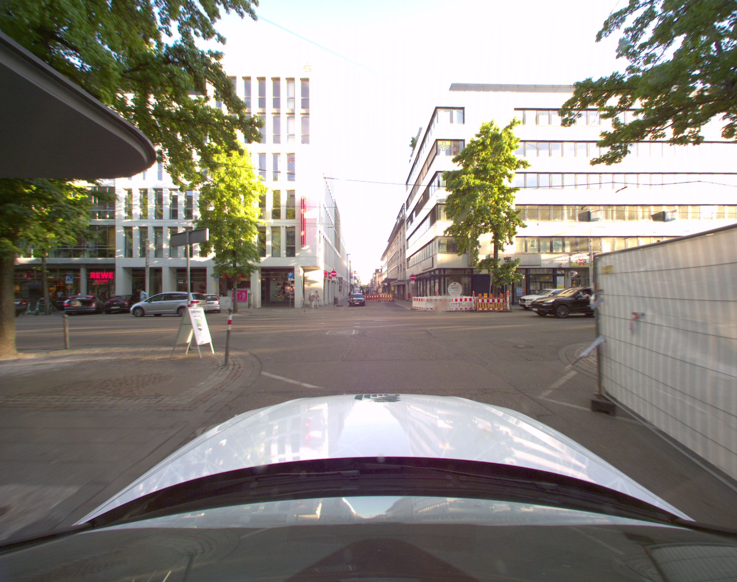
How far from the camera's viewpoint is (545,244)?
27.2 meters

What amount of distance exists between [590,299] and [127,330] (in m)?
16.0

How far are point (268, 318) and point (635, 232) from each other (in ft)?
112

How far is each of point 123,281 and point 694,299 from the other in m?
34.1

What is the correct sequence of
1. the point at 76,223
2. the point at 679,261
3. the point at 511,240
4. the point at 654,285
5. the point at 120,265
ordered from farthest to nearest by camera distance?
1. the point at 120,265
2. the point at 511,240
3. the point at 76,223
4. the point at 654,285
5. the point at 679,261

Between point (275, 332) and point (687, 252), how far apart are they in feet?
35.8

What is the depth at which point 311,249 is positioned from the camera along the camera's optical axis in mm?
25416

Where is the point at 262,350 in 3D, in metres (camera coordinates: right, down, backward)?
(-3.04, 1.65, -7.54)

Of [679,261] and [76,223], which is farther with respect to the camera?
[76,223]

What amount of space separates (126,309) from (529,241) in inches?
1404

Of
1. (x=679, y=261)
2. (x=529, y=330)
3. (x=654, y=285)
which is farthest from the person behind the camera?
(x=529, y=330)

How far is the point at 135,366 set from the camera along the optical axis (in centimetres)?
569

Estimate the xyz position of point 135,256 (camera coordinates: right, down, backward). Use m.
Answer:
(-21.55, -2.92, -24.97)

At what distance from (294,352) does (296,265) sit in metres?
19.3

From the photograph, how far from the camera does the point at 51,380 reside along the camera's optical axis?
188 inches

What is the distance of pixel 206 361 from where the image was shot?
6.15m

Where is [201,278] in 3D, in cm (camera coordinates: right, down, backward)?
(-1611, -99, -2576)

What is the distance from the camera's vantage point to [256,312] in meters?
23.0

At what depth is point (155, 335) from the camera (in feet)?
34.6

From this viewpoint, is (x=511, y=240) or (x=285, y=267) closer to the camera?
(x=511, y=240)

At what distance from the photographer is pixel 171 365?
5.86 m

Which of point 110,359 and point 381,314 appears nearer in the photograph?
point 110,359

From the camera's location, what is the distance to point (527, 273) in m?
26.8
